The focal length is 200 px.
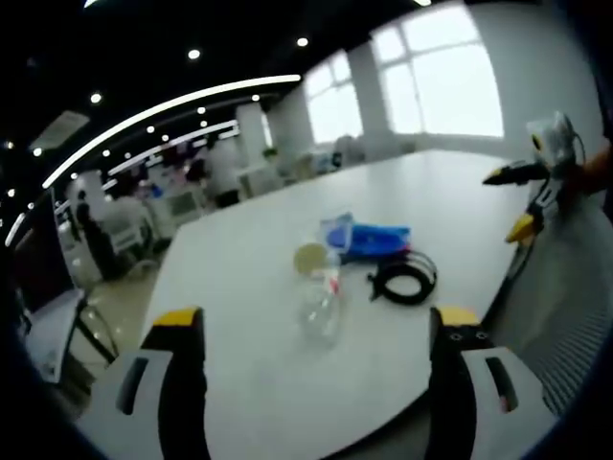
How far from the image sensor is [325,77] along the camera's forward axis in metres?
3.444

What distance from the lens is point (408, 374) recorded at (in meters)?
0.176

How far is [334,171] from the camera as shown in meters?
2.891

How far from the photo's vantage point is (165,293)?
41.6 centimetres

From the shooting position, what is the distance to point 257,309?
0.342 metres

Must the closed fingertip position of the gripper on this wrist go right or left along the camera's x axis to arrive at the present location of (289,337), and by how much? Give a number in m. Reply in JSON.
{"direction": "left", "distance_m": 0.034}

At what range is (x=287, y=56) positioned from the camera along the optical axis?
327.2 cm

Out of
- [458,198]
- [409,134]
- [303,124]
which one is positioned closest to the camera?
[458,198]

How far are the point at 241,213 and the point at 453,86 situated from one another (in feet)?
8.657

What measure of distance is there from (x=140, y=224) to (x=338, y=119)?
3995 mm

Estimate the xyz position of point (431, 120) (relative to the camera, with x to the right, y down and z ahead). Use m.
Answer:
(1.538, -1.366, 2.085)

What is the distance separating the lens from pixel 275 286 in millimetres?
400

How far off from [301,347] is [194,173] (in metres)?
2.701

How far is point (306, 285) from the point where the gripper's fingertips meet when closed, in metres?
0.271

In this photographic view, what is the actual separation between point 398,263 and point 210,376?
0.383 meters

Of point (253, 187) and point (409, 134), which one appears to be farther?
point (253, 187)

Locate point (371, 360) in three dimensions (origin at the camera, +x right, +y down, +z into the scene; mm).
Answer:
(73, 174, 211)

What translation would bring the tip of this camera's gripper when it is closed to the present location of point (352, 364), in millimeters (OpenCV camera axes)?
(52, 128, 88)

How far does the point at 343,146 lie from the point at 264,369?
112.01 inches

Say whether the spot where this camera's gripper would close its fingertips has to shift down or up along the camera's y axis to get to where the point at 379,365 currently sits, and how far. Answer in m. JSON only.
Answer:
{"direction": "down", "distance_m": 0.125}

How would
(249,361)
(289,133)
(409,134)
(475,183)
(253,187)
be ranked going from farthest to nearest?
(289,133) > (253,187) > (409,134) > (475,183) > (249,361)

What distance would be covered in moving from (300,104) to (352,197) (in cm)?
481.6

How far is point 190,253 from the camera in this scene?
630 millimetres

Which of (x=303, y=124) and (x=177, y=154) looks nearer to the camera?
(x=177, y=154)

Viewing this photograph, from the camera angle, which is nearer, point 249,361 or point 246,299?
point 249,361

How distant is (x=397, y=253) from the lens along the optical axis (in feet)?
1.234

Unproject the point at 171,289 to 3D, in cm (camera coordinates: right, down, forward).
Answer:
(-38.3, 17.6, 43.2)
